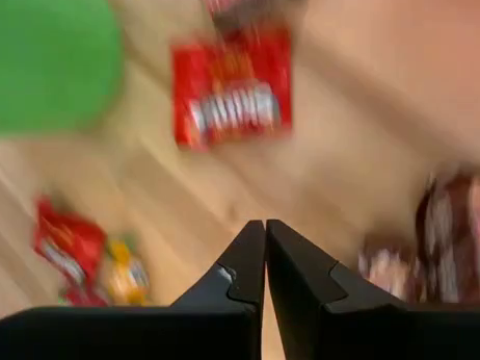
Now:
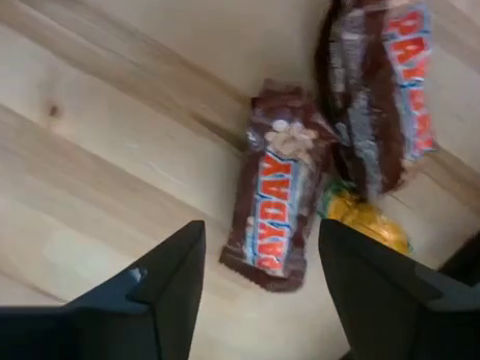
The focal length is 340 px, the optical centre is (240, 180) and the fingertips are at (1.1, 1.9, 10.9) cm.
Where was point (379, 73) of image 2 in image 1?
[464, 239]
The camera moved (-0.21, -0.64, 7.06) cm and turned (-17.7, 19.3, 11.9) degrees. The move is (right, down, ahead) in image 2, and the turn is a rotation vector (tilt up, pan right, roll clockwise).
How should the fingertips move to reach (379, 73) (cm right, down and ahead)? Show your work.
Match in image 1: (464, 239)
Lens distortion: small
Corrected for the turn = (464, 239) rotated by (17.7, -19.3, -11.9) degrees = (323, 102)
Disparity in x = 323 - 379 = -56 px
Pixels from centre = 323 - 240 = 83 px
Depth = (focal length × move right - pixels from centre × move ahead) / disparity = (340 × (-0.21) - 83 × 7.06) / (-56) = (-71.4 - 585.98) / (-56) = -657.38 / (-56) = 11.7 cm
Right of the camera = (x - centre x) × depth / focal length = (379 - 240) × 11.7 / 340 = 4.8 cm
Down from the camera = (y - centre y) × depth / focal length = (73 - 180) × 11.7 / 340 = -3.7 cm
Offset = (right, down, depth) - fingertips = (4.8, -3.7, 11.7) - (1.1, 1.9, 10.9) = (3.7, -5.6, 0.8) cm
Is that point where the fingertips would close? no
